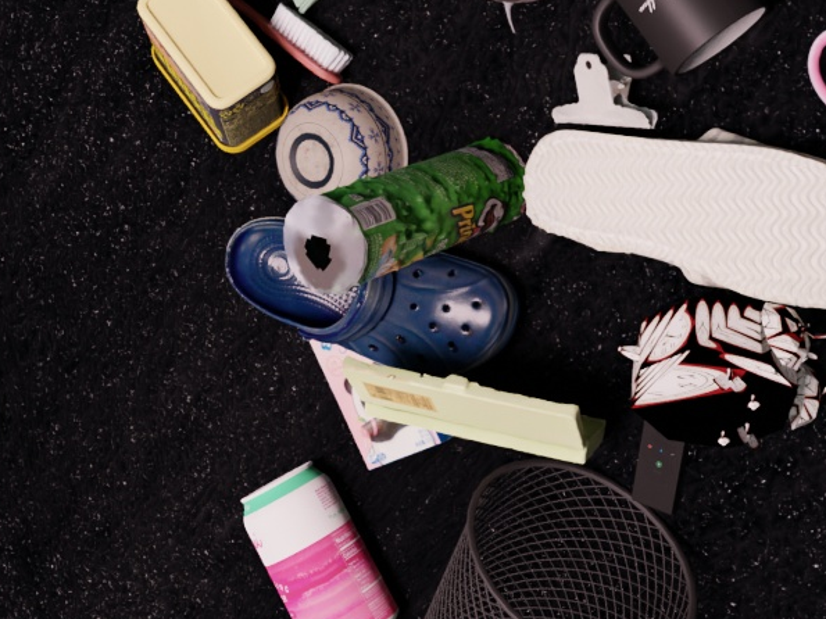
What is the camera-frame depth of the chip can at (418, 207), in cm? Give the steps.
Opposite edges: (285, 256), (524, 174)
Real size across the line of sight ≈ 18.6 cm
Size in the image = √((524 - 285)² + (256 - 174)²) = 253 px
Focal length ≈ 1270 px
Distance from the camera = focal length · real size / size in the image = 1270 · 18.6 / 253 = 93.4 cm
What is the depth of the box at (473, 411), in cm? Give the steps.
Opposite edges: (346, 378), (603, 438)
Real size across the line of sight ≈ 20.5 cm
Size in the image = √((603 - 346)² + (438 - 378)²) = 264 px
Distance from the camera = focal length · real size / size in the image = 1270 · 20.5 / 264 = 98.6 cm
